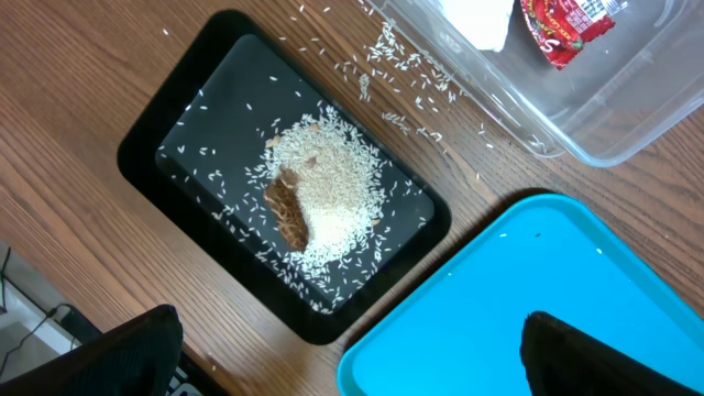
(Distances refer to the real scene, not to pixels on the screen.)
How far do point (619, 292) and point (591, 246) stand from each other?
0.053 meters

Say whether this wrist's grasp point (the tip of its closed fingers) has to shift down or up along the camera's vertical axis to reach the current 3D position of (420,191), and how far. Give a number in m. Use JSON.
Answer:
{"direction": "up", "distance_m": 0.041}

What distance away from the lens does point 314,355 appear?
1.248ft

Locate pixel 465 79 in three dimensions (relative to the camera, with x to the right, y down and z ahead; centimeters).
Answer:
(9.9, -10.5, 31.3)

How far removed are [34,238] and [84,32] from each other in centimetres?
23.2

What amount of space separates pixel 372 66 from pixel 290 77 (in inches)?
2.96

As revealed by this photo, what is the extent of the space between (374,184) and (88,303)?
0.353 m

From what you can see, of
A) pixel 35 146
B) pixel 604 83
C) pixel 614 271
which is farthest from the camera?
pixel 35 146

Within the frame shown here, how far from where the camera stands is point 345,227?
348 mm

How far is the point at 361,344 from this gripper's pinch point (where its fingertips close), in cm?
28.9

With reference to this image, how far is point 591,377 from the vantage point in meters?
0.069

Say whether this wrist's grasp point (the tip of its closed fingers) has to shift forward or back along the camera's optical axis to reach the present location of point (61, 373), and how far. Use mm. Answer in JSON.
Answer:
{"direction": "back", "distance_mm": 36}

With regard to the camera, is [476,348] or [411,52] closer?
[411,52]

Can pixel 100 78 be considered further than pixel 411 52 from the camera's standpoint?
Yes

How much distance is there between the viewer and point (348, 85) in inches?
12.87

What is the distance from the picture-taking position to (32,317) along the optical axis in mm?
1359

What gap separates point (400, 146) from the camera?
1.087 ft

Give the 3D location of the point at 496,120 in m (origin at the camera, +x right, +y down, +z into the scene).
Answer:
(0.128, -0.070, 0.318)

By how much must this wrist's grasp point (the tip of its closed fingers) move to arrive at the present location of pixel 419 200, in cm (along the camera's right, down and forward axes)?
(6.3, -3.2, 24.2)

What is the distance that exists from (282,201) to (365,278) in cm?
11.3

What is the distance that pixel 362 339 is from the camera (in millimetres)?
355

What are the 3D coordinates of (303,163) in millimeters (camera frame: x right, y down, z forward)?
(-48, -34, 340)

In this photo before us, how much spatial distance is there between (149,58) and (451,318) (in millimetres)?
388

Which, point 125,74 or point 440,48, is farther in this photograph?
point 125,74

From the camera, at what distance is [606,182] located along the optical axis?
1.042ft

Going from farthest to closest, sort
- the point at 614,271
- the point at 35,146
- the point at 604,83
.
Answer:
the point at 35,146, the point at 614,271, the point at 604,83

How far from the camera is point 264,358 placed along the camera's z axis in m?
0.390
